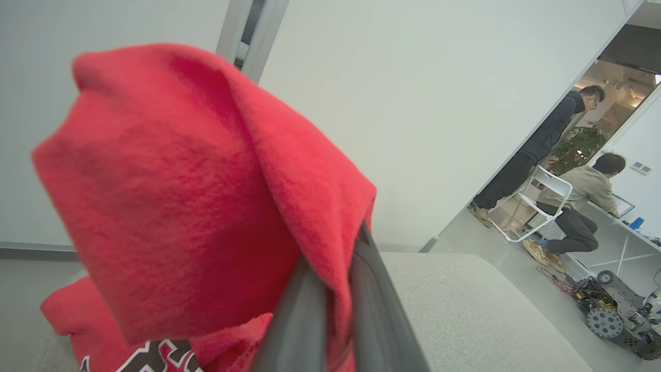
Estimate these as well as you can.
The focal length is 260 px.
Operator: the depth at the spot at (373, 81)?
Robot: 57.9 cm
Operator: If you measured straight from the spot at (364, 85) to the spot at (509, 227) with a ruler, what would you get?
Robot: 301.1 cm
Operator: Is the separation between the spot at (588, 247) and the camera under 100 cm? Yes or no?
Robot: no
